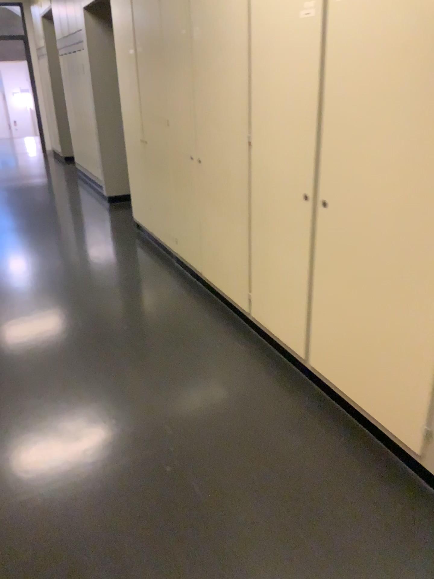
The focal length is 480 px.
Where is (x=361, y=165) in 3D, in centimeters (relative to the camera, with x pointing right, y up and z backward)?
(53, 43, -176)

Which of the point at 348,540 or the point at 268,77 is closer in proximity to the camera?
the point at 348,540

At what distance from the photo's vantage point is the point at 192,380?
99.1 inches

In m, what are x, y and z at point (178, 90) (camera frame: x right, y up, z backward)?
(-0.25, 1.28, -3.22)

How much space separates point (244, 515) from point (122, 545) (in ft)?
1.41

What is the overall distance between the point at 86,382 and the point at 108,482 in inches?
28.8

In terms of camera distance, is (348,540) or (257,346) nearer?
(348,540)

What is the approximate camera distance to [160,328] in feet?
9.98

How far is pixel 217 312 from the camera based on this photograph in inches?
127

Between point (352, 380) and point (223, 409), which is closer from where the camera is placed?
point (352, 380)

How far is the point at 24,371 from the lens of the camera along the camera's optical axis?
2645mm

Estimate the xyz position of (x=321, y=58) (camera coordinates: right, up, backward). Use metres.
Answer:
(0.40, 0.86, -1.85)

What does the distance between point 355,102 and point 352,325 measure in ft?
2.83

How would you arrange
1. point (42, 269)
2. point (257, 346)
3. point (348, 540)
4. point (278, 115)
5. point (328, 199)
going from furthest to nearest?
point (42, 269)
point (257, 346)
point (278, 115)
point (328, 199)
point (348, 540)

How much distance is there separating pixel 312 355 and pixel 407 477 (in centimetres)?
67

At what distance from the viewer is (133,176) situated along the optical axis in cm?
464

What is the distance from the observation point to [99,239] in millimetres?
4625

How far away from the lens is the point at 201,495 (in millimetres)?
1818

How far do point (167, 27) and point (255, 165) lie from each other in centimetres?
140

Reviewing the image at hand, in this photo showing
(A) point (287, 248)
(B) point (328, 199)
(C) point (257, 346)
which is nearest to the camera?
(B) point (328, 199)

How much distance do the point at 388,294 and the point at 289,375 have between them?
916mm

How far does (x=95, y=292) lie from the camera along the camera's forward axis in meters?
3.56

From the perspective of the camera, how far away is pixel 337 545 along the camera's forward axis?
1606mm
